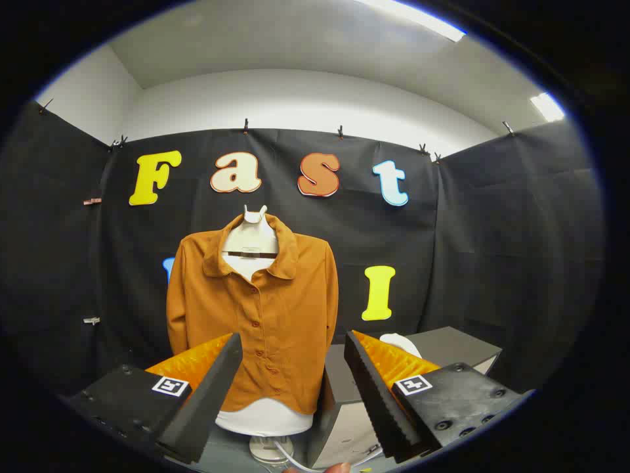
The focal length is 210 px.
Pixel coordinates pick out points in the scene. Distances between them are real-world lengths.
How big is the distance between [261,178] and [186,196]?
0.364 metres

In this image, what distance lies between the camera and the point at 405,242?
3.418ft

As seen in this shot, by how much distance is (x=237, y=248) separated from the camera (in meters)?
0.503

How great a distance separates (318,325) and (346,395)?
215 millimetres

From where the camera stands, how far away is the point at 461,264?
0.972 metres

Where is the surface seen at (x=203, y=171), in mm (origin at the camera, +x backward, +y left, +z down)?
(-882, 519, -361)

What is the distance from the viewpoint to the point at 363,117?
43.59 inches

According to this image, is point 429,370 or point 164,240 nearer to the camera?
point 429,370

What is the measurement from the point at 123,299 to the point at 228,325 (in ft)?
2.498

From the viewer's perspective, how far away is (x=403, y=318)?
1.014m

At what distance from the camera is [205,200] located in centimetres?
86.7

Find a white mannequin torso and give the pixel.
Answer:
[263,418]

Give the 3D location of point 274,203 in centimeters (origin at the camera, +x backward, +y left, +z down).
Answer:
(-93.0, 17.7, -17.0)

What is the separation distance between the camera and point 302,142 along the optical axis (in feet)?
3.258

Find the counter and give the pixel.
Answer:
(238,456)

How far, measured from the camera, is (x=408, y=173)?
108.3 cm

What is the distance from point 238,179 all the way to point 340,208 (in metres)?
0.497

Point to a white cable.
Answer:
(291, 458)

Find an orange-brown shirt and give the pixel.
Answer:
[258, 315]

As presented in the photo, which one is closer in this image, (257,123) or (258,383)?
(258,383)

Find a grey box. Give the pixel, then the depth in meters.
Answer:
(448, 348), 0.488 meters

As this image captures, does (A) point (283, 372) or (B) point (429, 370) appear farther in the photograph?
(A) point (283, 372)
